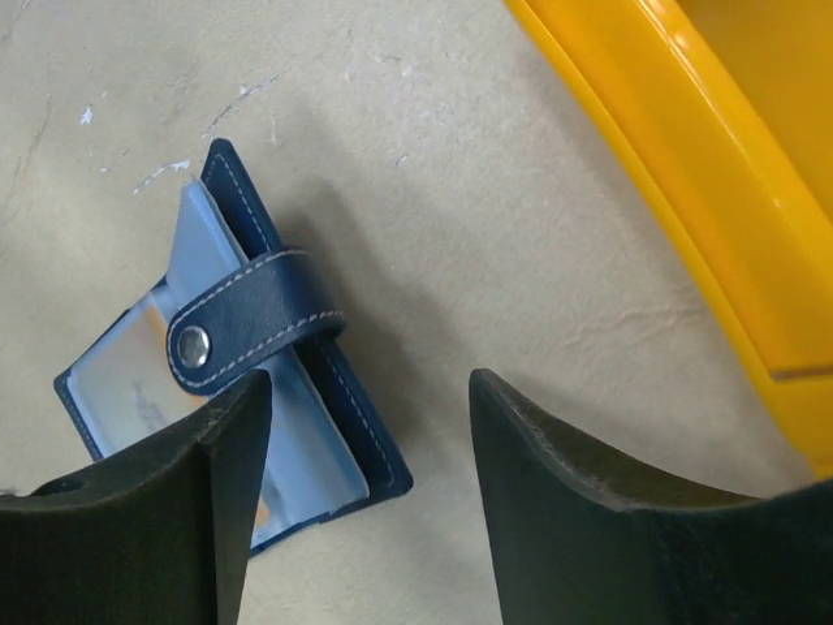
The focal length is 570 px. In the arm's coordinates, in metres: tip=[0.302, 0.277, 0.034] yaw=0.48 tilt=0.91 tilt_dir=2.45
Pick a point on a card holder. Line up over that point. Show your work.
Card holder: pixel (240, 311)
Where the gripper would land: (405, 366)
Offset right in the picture ≈ -0.020 m
Offset up in the picture ≈ 0.018 m
Picture right, in the arm's axes = (cos(yaw), sin(yaw)) = (cos(0.48), sin(0.48)) = (0.887, 0.462)
Picture up, in the arm's axes = (-sin(yaw), cos(yaw)) = (-0.462, 0.887)
Move = offset right * picture right + offset up * picture up = -0.020 * (0.887, 0.462) + 0.018 * (-0.462, 0.887) = (-0.026, 0.007) m
Goal = tip + move = (0.302, 0.277) + (-0.026, 0.007) = (0.276, 0.284) m
Length of the move = sqrt((-0.026)^2 + 0.007^2) = 0.027 m
Lined up before moving (within 0.02 m)? 0.027 >= 0.02, so no
